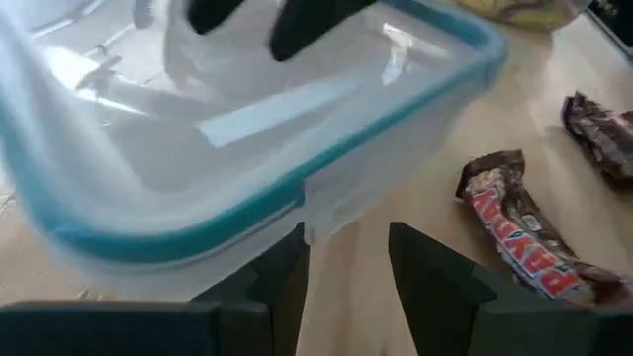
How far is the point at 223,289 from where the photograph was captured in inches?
2.43

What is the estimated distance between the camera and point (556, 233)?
0.478 ft

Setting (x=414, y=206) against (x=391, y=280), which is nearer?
(x=391, y=280)

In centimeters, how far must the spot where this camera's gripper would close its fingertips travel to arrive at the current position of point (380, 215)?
6.3

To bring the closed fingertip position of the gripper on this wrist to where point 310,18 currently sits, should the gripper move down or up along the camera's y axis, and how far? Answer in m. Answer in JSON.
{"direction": "up", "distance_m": 0.083}

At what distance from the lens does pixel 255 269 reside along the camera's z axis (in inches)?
2.78

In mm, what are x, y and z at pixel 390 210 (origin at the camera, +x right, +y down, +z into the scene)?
(38, 15, 171)

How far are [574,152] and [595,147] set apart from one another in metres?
0.014

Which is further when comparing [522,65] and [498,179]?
[522,65]

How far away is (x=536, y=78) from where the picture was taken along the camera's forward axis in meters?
0.301

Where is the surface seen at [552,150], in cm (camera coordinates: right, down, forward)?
(16.7, -2.2, 22.6)

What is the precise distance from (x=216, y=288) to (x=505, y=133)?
24.0 centimetres

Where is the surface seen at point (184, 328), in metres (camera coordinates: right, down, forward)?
(-0.015, 0.016, 0.035)

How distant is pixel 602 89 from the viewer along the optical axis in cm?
30.2

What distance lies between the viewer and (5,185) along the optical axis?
0.151 m

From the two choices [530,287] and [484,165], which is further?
[484,165]

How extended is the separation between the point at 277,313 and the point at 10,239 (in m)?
0.143

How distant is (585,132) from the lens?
0.731 ft

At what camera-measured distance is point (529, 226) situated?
0.476 feet

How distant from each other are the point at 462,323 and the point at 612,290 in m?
0.097

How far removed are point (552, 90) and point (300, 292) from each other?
0.317m

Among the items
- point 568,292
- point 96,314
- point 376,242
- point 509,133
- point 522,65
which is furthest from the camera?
point 522,65

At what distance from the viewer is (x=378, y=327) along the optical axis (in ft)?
0.424

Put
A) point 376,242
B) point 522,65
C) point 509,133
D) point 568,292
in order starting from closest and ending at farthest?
point 568,292 → point 376,242 → point 509,133 → point 522,65

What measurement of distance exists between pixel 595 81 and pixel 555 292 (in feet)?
0.984

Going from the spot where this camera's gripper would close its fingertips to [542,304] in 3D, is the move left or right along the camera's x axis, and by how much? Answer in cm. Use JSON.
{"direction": "right", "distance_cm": 2.9}

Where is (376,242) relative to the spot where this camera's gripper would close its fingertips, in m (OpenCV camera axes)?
(0.018, 0.011, 0.047)
